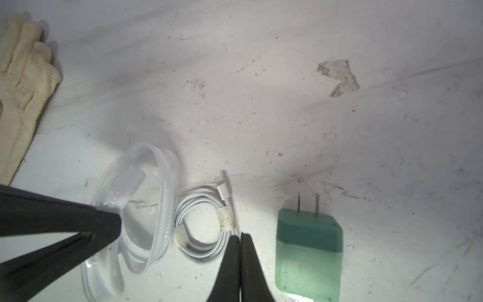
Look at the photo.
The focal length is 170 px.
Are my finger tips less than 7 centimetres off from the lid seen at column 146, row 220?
nope
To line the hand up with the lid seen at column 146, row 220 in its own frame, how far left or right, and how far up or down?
left 0.095 metres, then down 0.052 metres
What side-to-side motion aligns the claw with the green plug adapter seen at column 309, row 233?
right 0.046 metres
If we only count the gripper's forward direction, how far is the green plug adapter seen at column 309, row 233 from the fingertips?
about 0.014 metres
